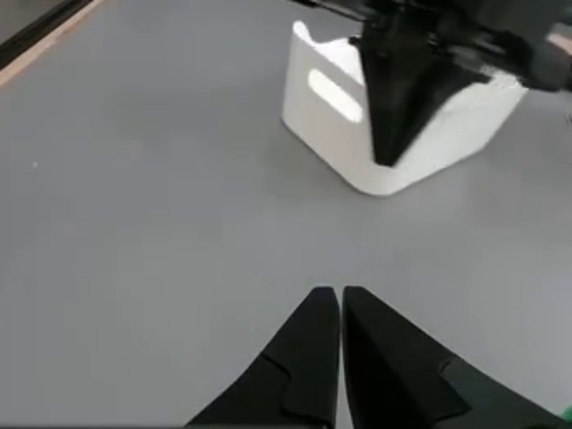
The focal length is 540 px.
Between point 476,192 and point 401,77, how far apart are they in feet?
0.584

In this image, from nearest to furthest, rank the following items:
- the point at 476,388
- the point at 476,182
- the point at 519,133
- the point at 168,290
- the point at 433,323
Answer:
the point at 476,388, the point at 168,290, the point at 433,323, the point at 476,182, the point at 519,133

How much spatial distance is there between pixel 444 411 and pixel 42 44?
48.5 centimetres

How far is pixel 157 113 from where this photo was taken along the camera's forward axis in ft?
1.406

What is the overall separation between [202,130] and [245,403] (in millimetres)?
380

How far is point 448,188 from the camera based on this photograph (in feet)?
1.469

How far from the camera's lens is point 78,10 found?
1.674 feet

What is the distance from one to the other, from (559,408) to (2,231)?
0.344 m

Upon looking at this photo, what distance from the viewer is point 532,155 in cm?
51.6

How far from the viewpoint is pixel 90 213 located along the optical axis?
34.2 cm

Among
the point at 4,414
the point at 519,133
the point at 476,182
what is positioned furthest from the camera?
the point at 519,133

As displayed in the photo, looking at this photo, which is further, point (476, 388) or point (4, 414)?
point (4, 414)

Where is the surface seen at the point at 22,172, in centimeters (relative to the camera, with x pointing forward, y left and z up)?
(35.3, 17.0, 2.7)

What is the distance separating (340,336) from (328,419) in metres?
0.029

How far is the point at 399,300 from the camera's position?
349mm

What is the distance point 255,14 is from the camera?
1.944ft

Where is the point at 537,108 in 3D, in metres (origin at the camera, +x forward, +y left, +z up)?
(0.589, -0.277, 0.116)

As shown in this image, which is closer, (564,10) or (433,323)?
(564,10)

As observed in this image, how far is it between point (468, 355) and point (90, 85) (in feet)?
1.127

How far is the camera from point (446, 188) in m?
0.447

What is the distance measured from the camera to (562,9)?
0.264 meters

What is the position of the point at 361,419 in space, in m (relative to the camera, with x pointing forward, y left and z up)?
(0.086, -0.012, -0.033)

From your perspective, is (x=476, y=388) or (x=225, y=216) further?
(x=225, y=216)
